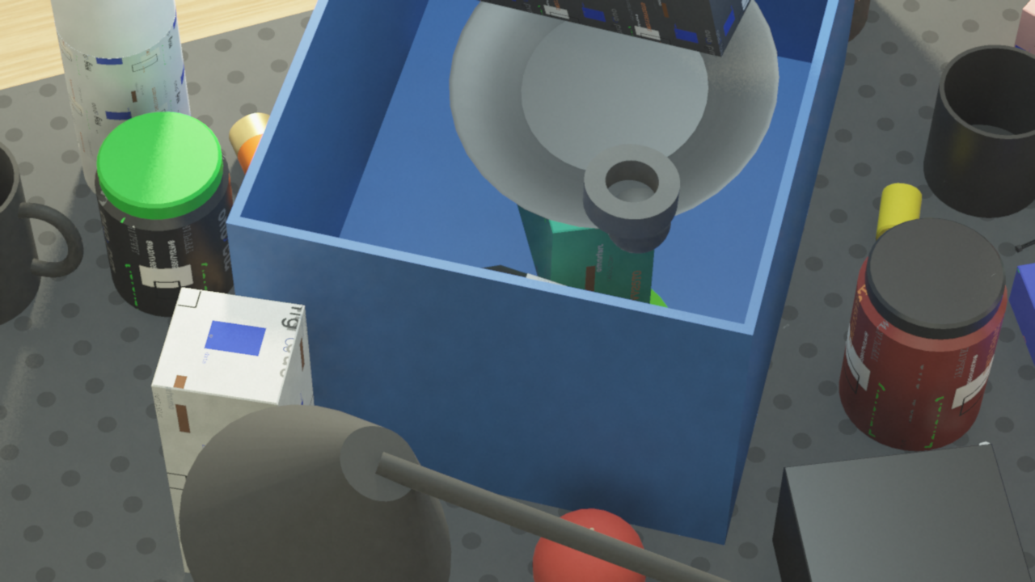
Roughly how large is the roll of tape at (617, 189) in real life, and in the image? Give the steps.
Physical span ≈ 5.6 cm
Endpoints: (584, 185), (678, 197)
Span in the image = √((678 - 584)² + (197 - 185)²) = 95 px
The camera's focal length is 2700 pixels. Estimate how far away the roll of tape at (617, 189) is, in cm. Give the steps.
Depth = focal length × physical span / span in the image = 2700 × 5.6 / 95 = 159.2 cm
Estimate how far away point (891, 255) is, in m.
1.607
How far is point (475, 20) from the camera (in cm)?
171.6
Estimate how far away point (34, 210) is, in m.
1.679
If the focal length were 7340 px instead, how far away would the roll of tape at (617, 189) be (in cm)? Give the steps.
Depth = focal length × physical span / span in the image = 7340 × 5.6 / 95 = 432.7 cm
